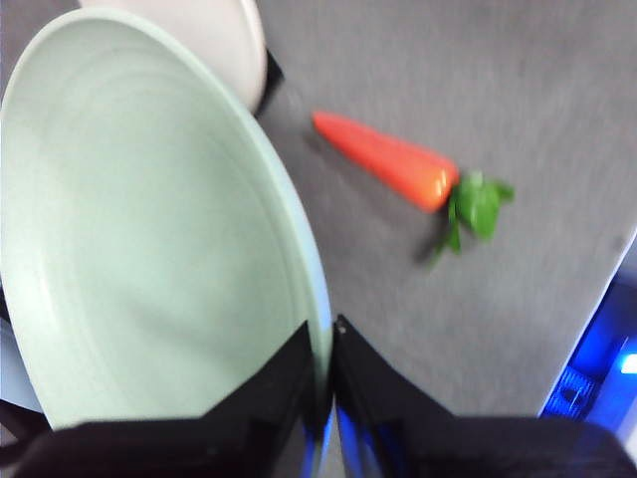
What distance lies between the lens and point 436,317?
1.128 ft

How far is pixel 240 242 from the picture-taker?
150 millimetres

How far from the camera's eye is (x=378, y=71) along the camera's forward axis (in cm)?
39.1

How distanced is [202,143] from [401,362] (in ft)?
0.835

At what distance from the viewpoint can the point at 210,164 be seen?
148 mm

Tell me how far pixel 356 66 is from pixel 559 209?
205 mm

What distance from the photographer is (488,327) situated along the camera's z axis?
0.334 meters

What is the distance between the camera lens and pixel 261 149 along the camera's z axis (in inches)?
4.29

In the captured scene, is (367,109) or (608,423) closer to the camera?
(608,423)

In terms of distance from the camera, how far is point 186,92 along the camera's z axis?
14.0cm

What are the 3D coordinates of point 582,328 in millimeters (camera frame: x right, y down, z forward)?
(179, 62, 317)

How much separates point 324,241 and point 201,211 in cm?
22.3

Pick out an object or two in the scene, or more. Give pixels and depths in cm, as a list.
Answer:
- green plate (149, 218): 17.5 cm

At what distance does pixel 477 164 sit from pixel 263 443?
330 mm

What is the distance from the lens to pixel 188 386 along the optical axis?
176mm

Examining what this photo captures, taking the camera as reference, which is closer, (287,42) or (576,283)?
(576,283)

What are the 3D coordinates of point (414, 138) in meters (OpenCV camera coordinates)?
(0.073, -0.083, 0.371)

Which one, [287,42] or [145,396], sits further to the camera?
[287,42]
